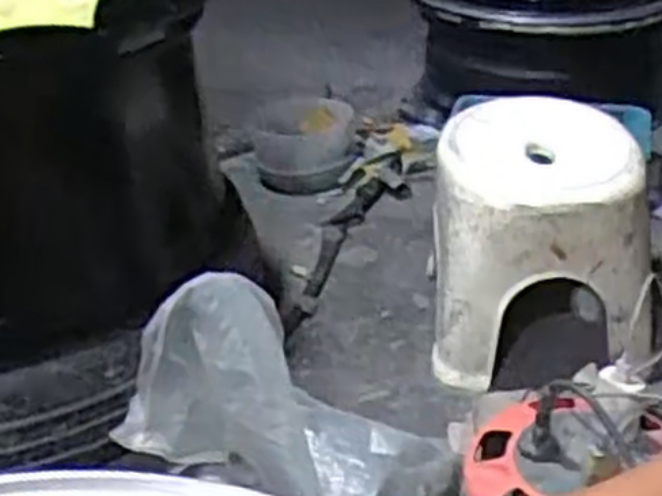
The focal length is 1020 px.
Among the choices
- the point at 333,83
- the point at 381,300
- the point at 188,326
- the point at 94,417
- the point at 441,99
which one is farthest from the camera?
the point at 333,83

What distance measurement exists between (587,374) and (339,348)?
0.910ft

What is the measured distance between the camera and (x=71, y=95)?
2.982 ft

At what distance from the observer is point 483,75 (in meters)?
1.53

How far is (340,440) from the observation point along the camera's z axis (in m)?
0.88

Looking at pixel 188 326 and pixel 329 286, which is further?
pixel 329 286

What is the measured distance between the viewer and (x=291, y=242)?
131.6cm

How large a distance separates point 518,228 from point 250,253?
34.0 cm

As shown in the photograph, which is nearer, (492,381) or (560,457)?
(560,457)

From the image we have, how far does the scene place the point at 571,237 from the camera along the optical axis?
0.98m

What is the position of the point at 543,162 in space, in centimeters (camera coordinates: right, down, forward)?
(22.4, -9.0, 105.9)

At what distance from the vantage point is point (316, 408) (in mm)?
941

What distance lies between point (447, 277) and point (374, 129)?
1.676 ft

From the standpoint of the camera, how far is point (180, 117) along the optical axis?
117.0cm

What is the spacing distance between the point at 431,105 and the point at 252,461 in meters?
0.75

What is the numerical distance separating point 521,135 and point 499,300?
0.624ft

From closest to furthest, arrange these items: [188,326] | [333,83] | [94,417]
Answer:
1. [188,326]
2. [94,417]
3. [333,83]

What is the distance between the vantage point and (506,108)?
111.7cm

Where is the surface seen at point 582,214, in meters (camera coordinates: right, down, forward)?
(0.245, -0.033, 0.975)

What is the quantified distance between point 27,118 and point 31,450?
11.22 inches

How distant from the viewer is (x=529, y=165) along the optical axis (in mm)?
1052

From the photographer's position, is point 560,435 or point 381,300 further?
point 381,300

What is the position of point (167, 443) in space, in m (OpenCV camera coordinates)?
(-0.123, 0.154, 0.847)
